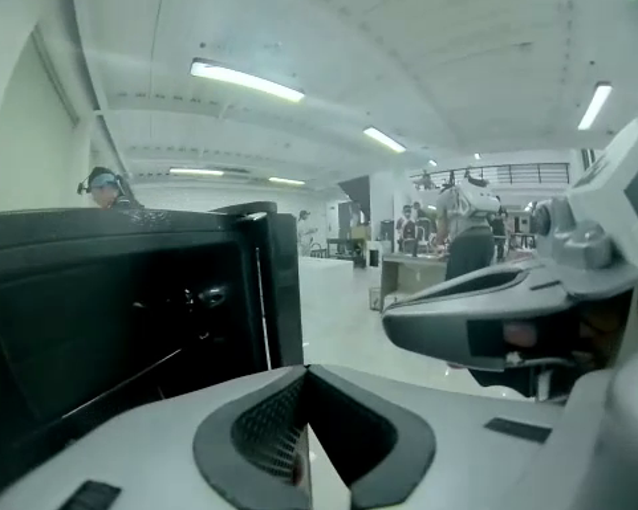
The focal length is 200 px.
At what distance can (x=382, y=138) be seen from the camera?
290.0 cm

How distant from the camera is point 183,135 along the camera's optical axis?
2652mm

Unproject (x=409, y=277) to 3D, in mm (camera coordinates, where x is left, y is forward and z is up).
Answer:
(-1125, 2407, -269)

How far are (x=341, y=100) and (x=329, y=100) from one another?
156 millimetres

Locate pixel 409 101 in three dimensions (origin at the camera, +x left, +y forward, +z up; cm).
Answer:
(-121.2, 224.0, 204.2)

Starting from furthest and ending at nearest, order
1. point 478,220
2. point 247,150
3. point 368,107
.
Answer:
point 247,150 → point 368,107 → point 478,220

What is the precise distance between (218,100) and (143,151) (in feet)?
6.45

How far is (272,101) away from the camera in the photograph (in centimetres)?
226.3

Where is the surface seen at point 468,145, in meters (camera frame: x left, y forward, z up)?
(-2.935, 3.250, 2.179)

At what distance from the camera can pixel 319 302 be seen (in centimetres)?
274.5

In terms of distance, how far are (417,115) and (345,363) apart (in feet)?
11.12

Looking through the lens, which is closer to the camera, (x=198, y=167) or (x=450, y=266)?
(x=450, y=266)

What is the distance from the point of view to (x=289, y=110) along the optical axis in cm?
252.7

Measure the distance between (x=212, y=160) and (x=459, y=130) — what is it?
178.42 inches

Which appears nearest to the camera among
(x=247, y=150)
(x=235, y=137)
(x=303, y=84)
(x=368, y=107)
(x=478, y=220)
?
(x=478, y=220)

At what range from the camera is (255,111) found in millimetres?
2456

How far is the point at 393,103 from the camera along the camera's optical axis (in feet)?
7.71

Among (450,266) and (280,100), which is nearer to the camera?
(450,266)

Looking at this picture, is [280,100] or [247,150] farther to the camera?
[247,150]

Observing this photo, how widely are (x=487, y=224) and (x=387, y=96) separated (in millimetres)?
2007

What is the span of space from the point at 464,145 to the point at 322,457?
4.93m

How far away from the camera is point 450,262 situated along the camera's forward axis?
63.80 inches

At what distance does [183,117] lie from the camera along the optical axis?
7.165 feet
